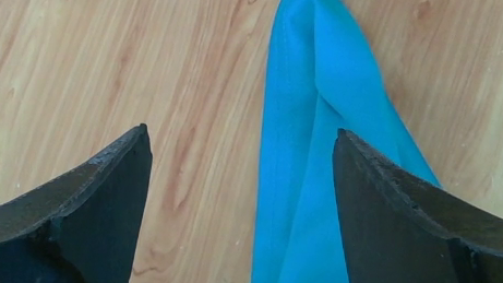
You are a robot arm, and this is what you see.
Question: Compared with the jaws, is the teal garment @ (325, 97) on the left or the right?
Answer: Right

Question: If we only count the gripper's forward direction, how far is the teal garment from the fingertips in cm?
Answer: Around 4.6 cm

